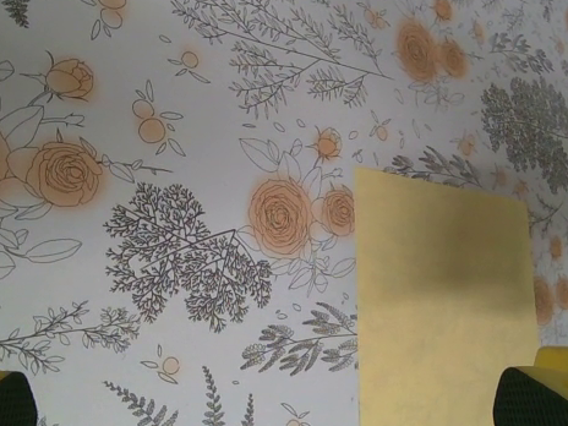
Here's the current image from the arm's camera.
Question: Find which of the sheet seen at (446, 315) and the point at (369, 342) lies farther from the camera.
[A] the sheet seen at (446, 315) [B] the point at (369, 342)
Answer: A

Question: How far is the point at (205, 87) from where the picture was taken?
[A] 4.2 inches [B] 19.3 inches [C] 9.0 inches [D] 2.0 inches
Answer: C

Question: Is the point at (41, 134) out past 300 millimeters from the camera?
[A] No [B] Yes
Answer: A

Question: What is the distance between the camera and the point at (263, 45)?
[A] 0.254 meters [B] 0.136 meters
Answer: A

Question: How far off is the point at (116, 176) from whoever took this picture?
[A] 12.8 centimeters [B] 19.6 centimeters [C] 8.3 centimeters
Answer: B

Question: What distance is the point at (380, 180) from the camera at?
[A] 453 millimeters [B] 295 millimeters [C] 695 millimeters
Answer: B

